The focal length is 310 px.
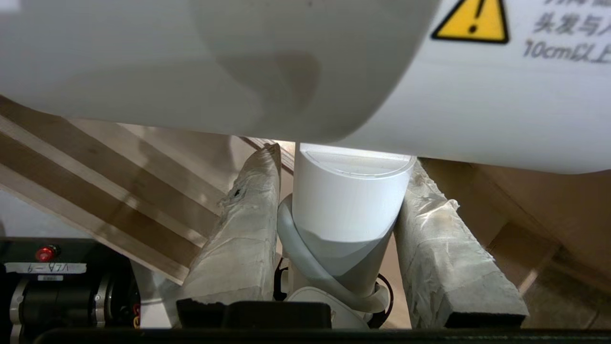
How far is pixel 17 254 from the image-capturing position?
1.796ft

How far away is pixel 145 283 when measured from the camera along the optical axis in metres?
0.639

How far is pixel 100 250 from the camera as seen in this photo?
0.587 metres

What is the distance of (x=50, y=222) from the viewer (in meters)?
0.547

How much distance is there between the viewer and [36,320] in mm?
580

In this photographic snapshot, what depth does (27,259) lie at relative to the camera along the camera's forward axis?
21.79 inches

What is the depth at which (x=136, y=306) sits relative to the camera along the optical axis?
0.649 metres
